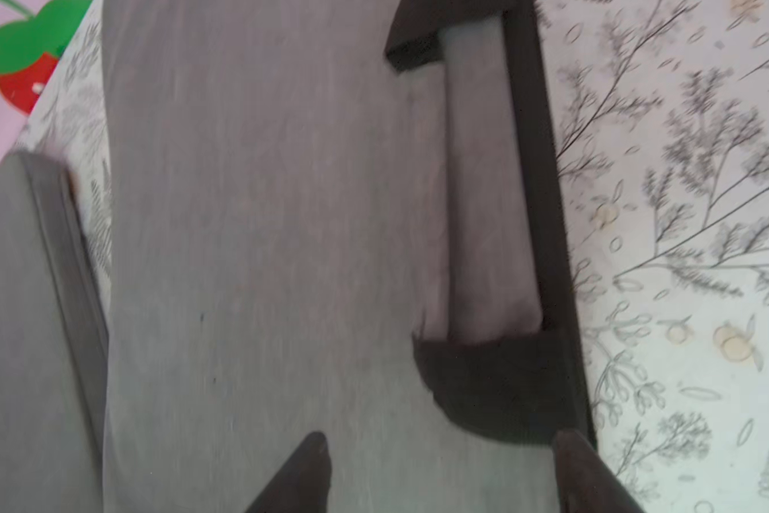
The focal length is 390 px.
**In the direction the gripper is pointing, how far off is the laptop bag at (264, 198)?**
125 mm

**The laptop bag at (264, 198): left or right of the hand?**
left

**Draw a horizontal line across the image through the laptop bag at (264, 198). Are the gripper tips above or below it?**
below

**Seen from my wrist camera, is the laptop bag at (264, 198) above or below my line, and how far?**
up 17 mm

